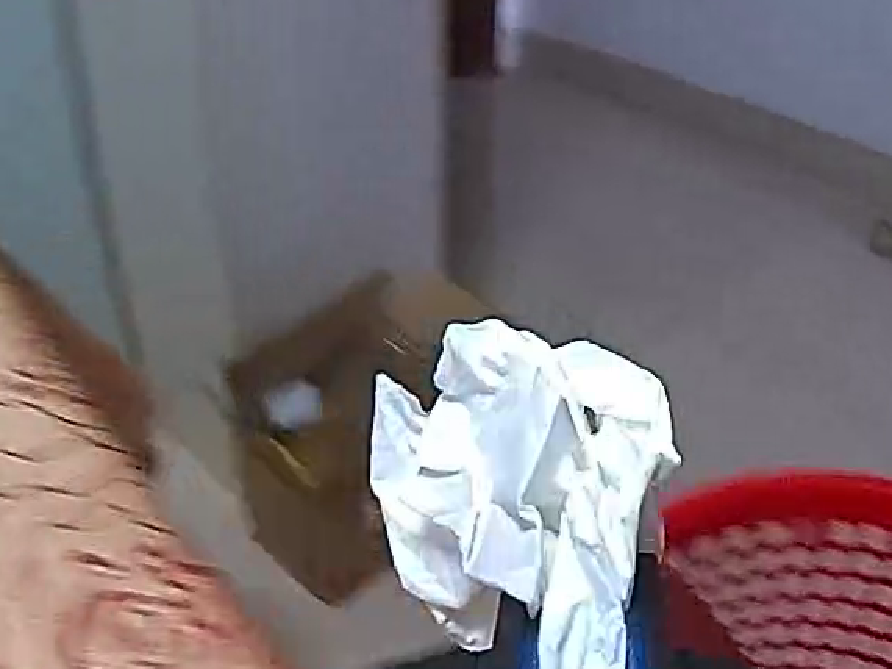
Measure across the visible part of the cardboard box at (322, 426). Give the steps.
True span: about 35.5 cm
Opposite edges: (271, 554), (385, 275)
Span in pixels = sqrt((385 - 271)^2 + (554 - 275)^2) = 301 px
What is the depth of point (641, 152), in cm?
202.6
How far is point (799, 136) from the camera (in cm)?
201.0
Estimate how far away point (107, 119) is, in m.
0.955
